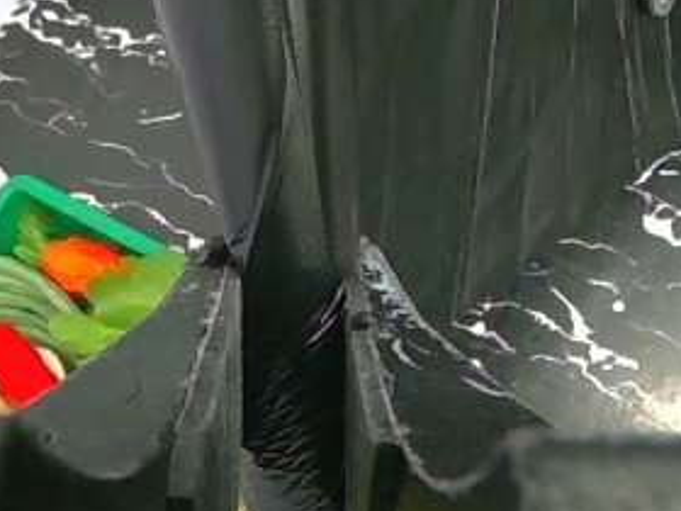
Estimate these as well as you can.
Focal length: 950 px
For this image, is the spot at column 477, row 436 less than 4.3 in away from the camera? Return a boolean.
true
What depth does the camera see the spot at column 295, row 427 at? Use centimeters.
roughly 13.0 cm
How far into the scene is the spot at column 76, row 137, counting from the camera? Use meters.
roughly 0.685 m
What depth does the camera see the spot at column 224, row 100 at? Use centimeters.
roughly 11.2 cm
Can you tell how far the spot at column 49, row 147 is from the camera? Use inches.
roughly 27.1 in
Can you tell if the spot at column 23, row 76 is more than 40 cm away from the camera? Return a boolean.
true
